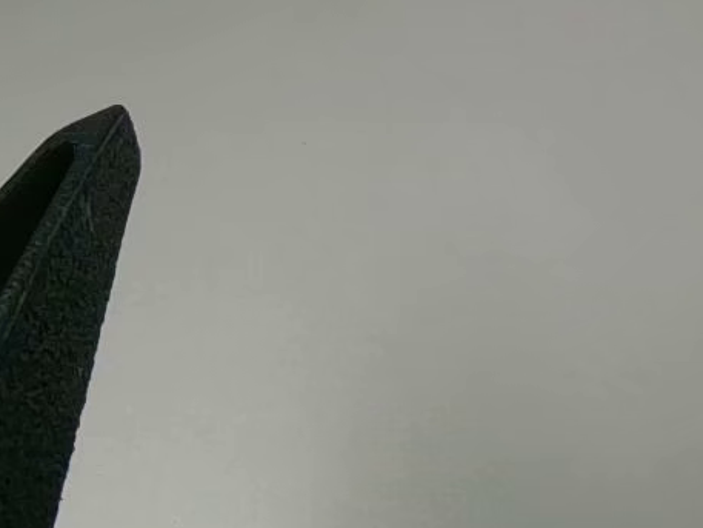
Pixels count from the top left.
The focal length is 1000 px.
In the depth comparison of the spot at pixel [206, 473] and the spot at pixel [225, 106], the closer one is the spot at pixel [206, 473].
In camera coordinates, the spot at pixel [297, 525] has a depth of 0.236 meters.
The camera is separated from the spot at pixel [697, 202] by 0.285 meters.
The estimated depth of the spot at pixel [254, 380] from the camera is 0.265 meters.
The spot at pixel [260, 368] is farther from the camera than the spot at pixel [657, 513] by 0.044 meters.
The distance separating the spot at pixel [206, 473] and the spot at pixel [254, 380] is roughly 0.027 meters.
